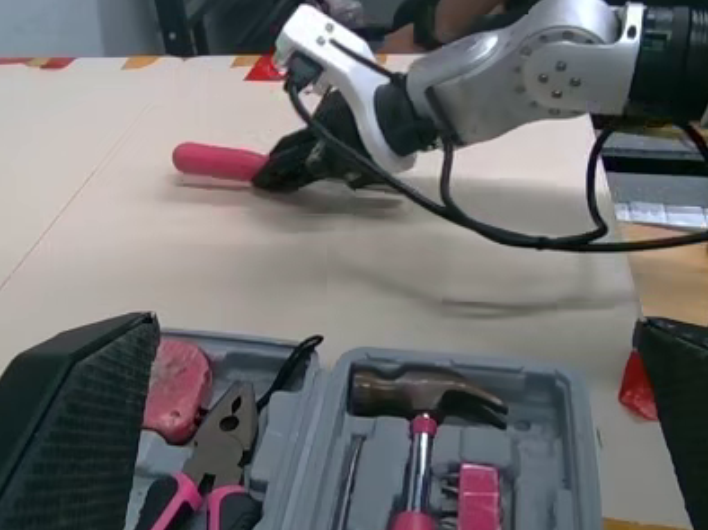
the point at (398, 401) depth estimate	34.3 cm
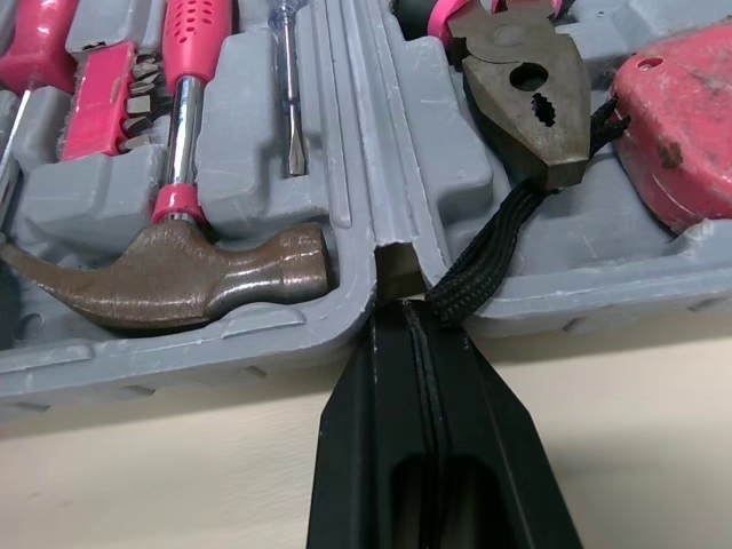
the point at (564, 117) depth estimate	9.5 cm
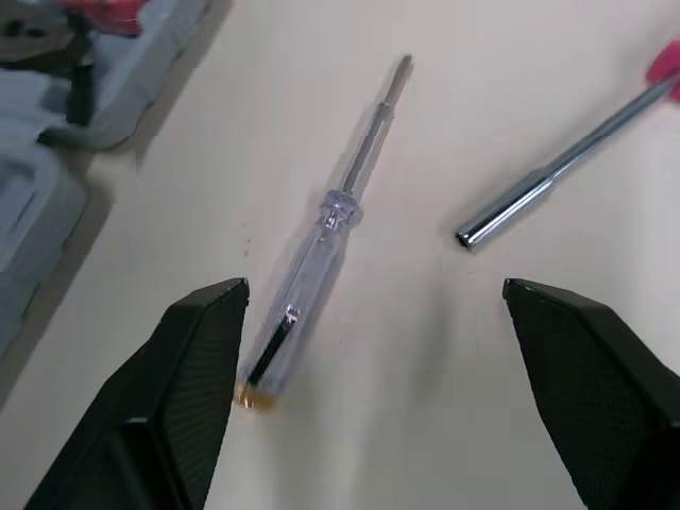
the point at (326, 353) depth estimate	12.1 cm
